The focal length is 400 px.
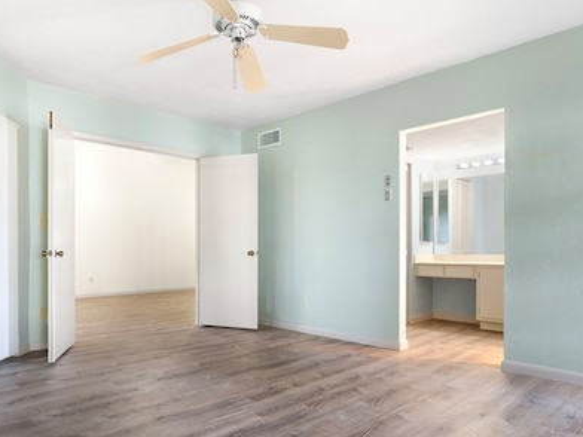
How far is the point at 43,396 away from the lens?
259 centimetres

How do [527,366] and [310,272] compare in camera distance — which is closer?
[527,366]

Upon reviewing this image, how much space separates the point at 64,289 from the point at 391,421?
10.4 ft

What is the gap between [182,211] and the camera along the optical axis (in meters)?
9.68

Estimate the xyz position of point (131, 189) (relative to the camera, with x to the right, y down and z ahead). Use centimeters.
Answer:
(-360, -62, 882)

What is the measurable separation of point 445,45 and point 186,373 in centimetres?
339

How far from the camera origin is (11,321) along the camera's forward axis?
346 centimetres

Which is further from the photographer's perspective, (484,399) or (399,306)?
(399,306)

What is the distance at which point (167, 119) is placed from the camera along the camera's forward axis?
195 inches

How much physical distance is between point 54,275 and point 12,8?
81.1 inches

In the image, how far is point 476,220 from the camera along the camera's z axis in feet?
19.3

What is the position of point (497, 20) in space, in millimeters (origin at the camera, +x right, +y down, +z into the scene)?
(1460, -1402, 2995)

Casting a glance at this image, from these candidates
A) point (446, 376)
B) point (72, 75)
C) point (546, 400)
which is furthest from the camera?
point (72, 75)

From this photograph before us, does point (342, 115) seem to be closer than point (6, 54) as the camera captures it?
No

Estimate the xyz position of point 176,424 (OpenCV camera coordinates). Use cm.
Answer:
(-67, 120, 221)

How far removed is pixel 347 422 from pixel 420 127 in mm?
2855

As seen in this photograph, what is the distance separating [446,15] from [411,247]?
3509 mm

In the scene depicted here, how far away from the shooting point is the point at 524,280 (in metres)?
3.29

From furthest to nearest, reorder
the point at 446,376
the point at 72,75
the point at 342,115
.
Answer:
the point at 342,115
the point at 72,75
the point at 446,376

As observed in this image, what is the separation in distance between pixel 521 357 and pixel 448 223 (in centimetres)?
310

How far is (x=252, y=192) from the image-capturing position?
16.6 feet

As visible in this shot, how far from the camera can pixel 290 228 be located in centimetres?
513

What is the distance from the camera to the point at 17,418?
224 centimetres
